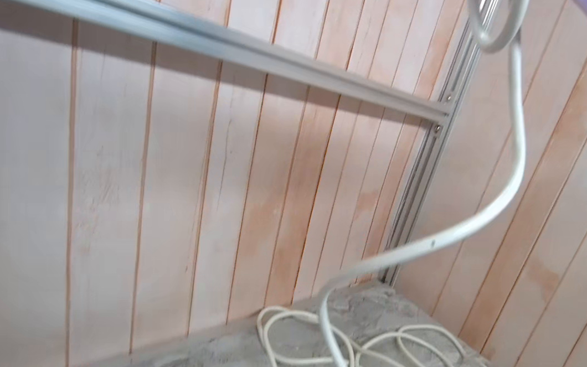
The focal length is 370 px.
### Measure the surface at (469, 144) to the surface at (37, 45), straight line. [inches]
26.5 inches

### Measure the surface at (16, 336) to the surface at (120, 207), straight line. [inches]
6.4 inches

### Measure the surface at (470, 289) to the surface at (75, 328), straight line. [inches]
26.3 inches

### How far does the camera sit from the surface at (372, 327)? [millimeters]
647 millimeters

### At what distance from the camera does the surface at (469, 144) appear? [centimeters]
72.3 centimeters

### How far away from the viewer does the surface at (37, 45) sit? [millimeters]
375 millimeters

